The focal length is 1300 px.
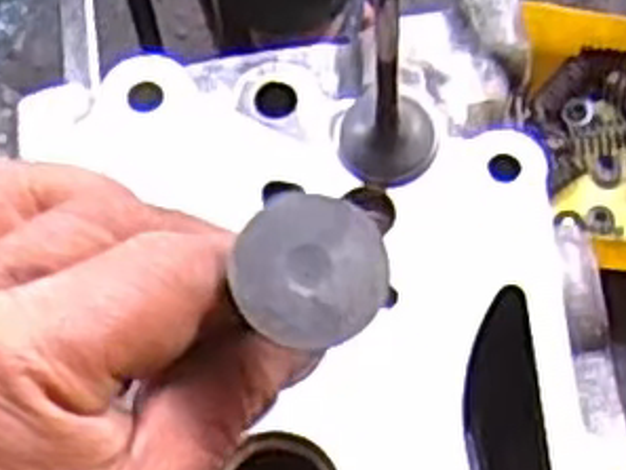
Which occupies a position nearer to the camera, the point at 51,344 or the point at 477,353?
the point at 51,344

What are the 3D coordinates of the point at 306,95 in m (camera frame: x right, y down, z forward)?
(-0.002, -0.037, 0.348)

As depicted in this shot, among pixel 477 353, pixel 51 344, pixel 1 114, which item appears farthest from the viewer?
pixel 1 114

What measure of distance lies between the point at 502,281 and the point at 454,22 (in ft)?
0.273

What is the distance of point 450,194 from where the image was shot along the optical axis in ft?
1.096

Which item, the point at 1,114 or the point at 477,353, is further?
the point at 1,114

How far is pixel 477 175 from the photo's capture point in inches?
13.23

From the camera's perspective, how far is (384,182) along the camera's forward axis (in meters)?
0.337

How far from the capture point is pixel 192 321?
241 mm

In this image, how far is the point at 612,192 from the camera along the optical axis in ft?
2.984

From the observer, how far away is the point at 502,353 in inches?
12.41

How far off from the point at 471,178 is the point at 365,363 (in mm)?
57

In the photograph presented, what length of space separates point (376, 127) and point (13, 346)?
13.9cm

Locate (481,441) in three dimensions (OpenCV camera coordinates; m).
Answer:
(0.040, 0.049, 0.305)

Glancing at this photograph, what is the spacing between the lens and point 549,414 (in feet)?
1.010

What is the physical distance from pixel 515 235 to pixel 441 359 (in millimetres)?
38

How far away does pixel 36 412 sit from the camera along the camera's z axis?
221 mm

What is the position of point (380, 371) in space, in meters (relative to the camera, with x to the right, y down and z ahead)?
(0.016, 0.033, 0.315)

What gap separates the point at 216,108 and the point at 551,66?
626mm

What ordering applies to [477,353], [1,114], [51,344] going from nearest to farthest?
[51,344] < [477,353] < [1,114]

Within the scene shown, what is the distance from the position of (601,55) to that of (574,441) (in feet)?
2.197

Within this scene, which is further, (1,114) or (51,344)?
(1,114)

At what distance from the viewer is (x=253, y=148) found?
1.130ft
